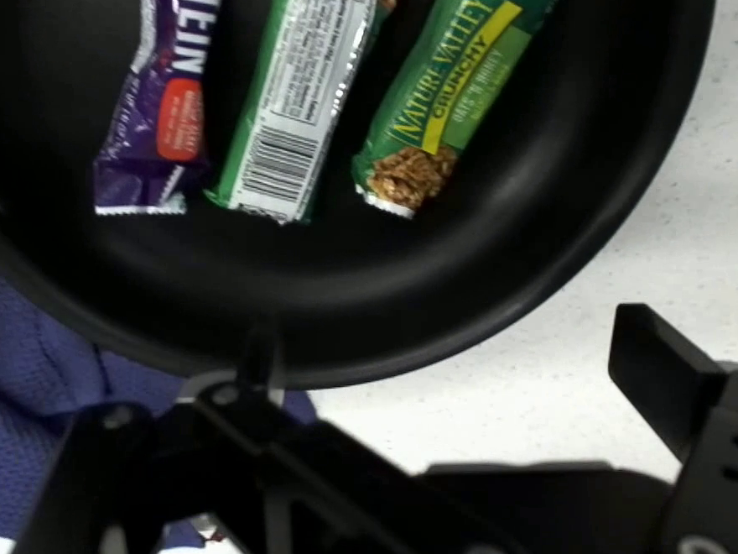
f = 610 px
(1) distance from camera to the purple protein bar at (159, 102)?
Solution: 22.8 cm
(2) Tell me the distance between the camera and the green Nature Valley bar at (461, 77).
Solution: 24.8 cm
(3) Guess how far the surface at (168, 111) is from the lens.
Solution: 23.0 cm
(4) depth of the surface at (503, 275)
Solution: 29.2 cm
